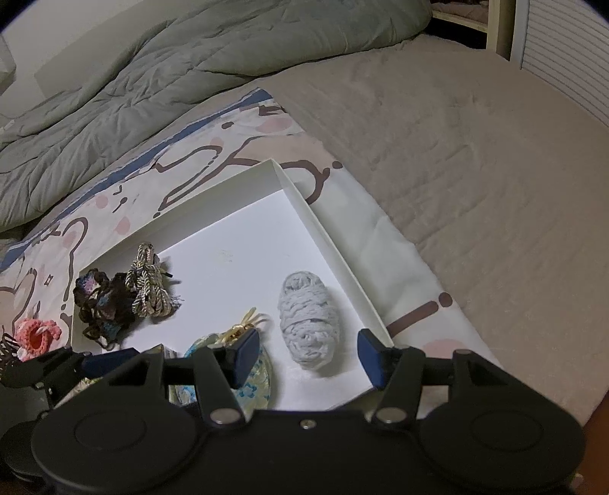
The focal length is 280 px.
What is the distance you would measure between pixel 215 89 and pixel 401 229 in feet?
2.038

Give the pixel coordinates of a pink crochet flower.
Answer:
(35, 335)

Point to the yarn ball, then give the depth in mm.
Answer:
[308, 320], 207 mm

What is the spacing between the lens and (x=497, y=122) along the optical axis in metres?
0.385

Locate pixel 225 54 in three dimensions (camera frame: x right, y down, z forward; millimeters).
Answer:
(-222, -547, 564)

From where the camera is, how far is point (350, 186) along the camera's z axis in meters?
0.313

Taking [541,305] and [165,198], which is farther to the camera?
[165,198]

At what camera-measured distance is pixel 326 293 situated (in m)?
0.228

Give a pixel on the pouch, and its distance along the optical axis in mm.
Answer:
(254, 385), 203 mm

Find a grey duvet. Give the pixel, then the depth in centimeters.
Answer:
[152, 76], 54.4 centimeters

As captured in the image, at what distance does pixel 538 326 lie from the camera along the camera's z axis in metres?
0.211

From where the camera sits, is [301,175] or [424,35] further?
[424,35]

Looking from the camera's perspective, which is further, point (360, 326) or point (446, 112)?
point (446, 112)

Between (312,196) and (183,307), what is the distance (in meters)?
0.195

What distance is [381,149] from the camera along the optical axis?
0.392 m

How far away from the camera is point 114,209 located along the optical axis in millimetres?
424

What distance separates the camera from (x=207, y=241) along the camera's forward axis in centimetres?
33.1

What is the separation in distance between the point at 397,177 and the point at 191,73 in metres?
0.601

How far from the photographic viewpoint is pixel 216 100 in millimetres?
597

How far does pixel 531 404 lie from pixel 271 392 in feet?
0.693

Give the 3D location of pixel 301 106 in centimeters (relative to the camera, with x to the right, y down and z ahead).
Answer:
(-1.9, -31.4, 50.0)
